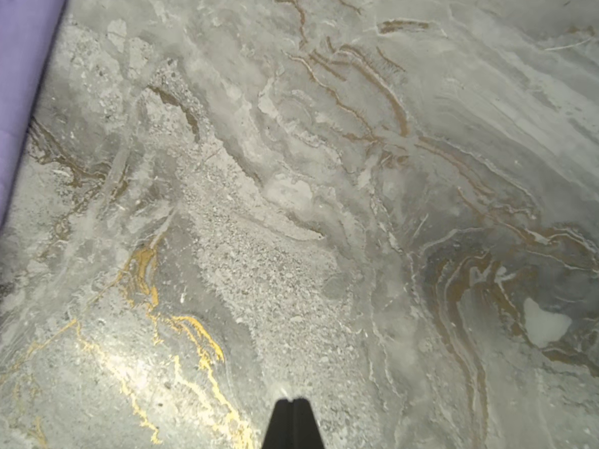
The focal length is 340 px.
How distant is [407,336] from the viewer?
16.3cm

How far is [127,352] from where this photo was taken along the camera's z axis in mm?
174

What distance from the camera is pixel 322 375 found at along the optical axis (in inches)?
6.52

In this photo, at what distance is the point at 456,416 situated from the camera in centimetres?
16.0

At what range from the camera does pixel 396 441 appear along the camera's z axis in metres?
0.162

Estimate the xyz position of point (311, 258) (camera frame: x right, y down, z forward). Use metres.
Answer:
(0.005, 0.015, 0.168)

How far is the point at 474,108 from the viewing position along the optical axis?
162 mm

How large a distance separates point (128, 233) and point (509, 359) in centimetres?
19.4

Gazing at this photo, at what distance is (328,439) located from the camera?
16.5 cm

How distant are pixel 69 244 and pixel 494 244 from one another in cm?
21.4

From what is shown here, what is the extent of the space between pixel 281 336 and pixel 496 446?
4.33 inches

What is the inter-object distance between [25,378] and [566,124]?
0.295 metres

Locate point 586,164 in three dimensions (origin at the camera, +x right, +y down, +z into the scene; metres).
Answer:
(0.131, -0.026, 0.157)

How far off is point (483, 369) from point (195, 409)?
140mm

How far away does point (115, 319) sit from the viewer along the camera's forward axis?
0.575 feet

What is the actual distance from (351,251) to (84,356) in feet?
0.484

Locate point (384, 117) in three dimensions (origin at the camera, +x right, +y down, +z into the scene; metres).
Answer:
(0.041, -0.049, 0.166)

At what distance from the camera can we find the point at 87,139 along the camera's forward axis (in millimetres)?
179
